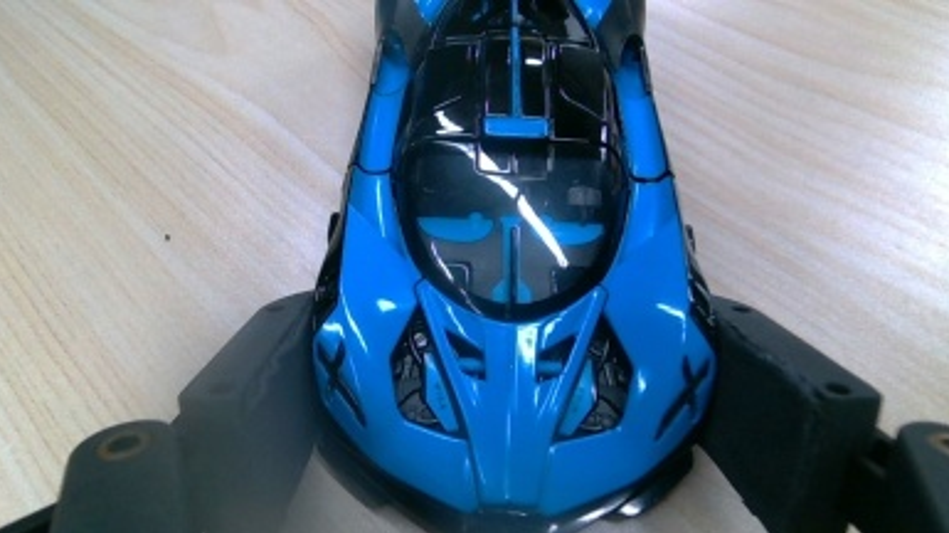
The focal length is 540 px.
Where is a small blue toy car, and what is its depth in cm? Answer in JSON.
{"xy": [516, 366], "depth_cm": 8.5}
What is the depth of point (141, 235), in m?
0.126
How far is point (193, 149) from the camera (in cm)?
14.0
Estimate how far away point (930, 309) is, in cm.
11.5
